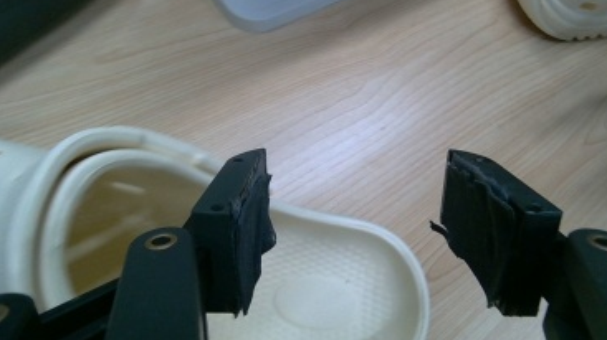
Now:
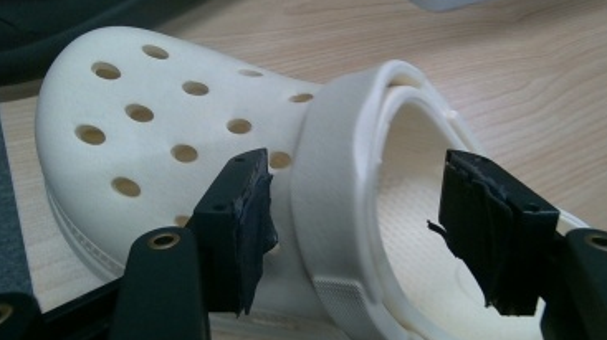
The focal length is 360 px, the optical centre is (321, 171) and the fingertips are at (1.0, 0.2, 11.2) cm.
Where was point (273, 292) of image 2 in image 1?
out of view
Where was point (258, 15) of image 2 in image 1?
[67, 70]
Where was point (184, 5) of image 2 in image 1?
out of view
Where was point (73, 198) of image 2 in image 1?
out of view
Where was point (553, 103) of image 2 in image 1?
[388, 101]
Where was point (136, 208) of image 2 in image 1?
out of view
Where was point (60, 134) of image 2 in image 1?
out of view
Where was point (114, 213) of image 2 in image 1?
out of view
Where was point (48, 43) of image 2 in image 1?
out of view
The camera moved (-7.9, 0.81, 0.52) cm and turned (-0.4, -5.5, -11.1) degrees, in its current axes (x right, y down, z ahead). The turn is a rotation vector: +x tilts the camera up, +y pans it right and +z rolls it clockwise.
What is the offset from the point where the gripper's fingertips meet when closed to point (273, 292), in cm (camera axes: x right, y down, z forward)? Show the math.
Same point in image 1: out of view, so can't triangulate
Depth by eye ≈ 11.0 cm
Right of the camera = (x − centre x) × depth ÷ focal length = (273 − 321) × 11.0 ÷ 360 = -1.5 cm
Down from the camera = (y − centre y) × depth ÷ focal length = (292 − 171) × 11.0 ÷ 360 = 3.7 cm
Offset = (right, down, depth) − fingertips = (-1.5, 3.7, 11.0) − (1.0, 0.2, 11.2) = (-2.5, 3.5, -0.2) cm
Between the fingers? no
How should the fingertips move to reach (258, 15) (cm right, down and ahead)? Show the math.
Same point in image 1: (67, 70)
Lens distortion: small
With the camera's turn undone = (67, 70) rotated by (0.4, 5.5, 11.1) degrees = (137, 32)
Parallax in x = 137 − 258 = -121 px
Pixels from centre = 137 − 321 = -184 px
Depth = (focal length × move right − pixels from centre × move ahead) ÷ parallax = (360 × (-7.9) − (-184) × 0.52) ÷ (-121) = (-2844 − (-95.68)) ÷ (-121) = -2748.32 ÷ (-121) = 22.7 cm
Right of the camera = (x − centre x) × depth ÷ focal length = (258 − 321) × 22.7 ÷ 360 = -4.0 cm
Down from the camera = (y − centre y) × depth ÷ focal length = (15 − 171) × 22.7 ÷ 360 = -9.8 cm
Offset = (right, down, depth) − fingertips = (-4.0, -9.8, 22.7) − (1.0, 0.2, 11.2) = (-5.0, -10.0, 11.5) cm
Between the fingers? no
